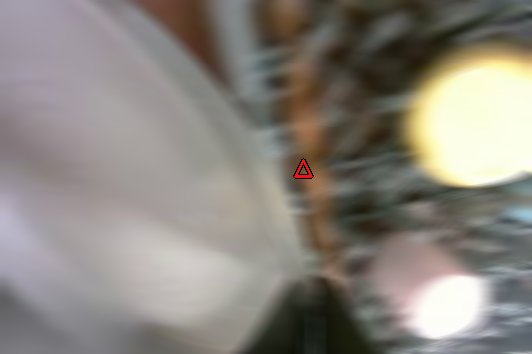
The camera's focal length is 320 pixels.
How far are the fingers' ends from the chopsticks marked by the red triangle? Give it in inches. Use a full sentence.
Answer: Distance from the claw tips to the chopsticks marked by the red triangle is estimated at 8.6 in.
